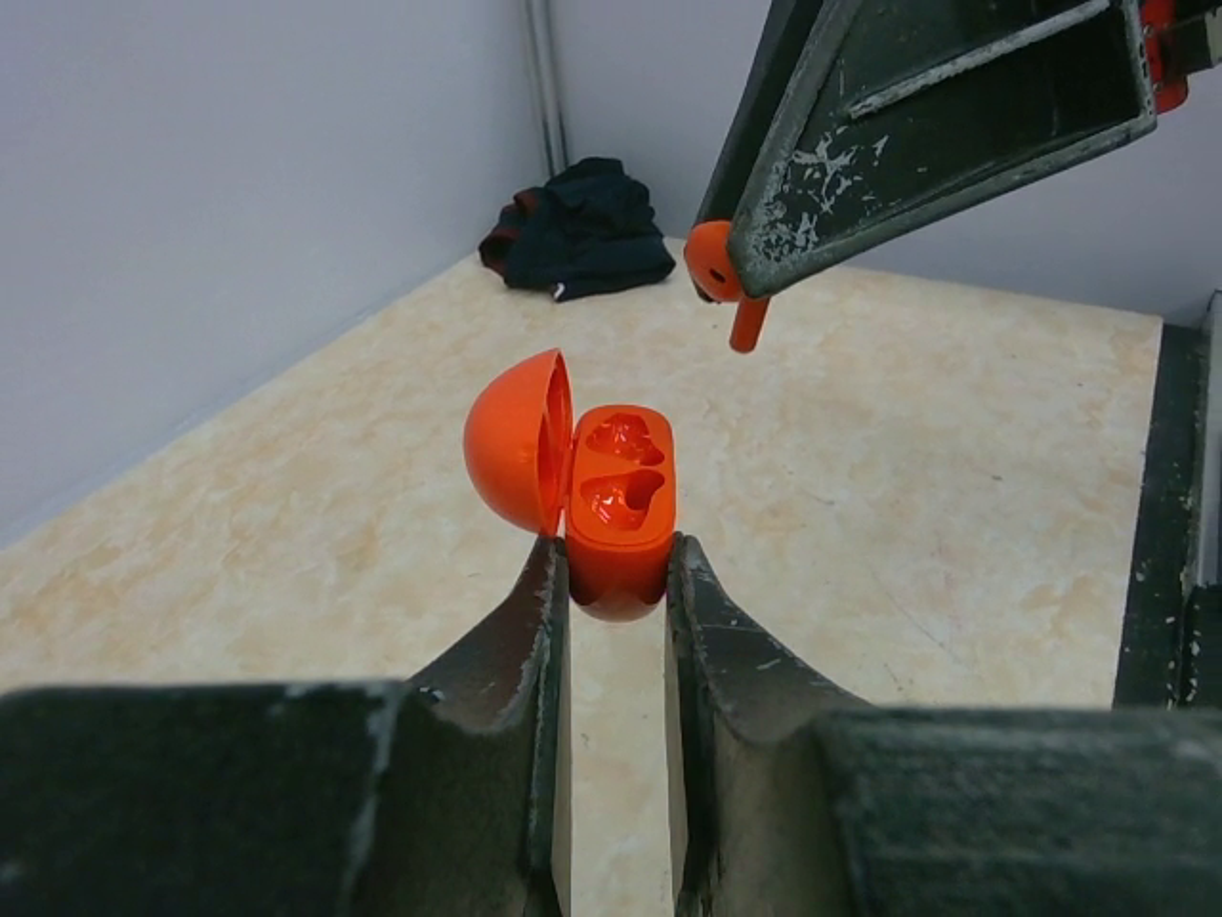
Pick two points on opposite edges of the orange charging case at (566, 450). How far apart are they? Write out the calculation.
True size ≈ 4.6 cm
Edges: (498, 376), (667, 560)
Size in pixels = √((667 − 498)² + (560 − 376)²) = 250 px
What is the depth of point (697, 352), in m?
0.675
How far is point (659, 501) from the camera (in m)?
0.134
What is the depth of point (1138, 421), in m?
0.549
